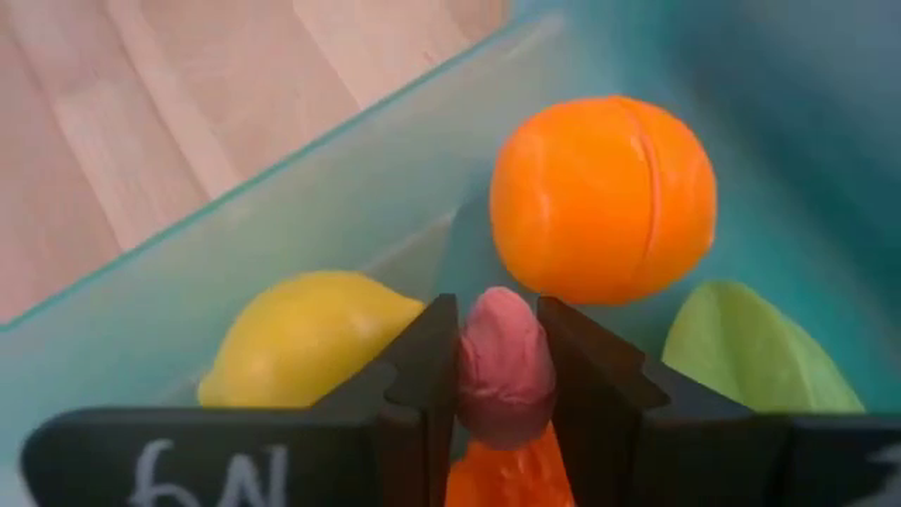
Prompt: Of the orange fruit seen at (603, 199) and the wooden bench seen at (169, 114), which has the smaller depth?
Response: orange fruit

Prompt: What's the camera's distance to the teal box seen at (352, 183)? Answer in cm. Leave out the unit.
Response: 15.5

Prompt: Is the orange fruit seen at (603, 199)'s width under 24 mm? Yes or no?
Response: No

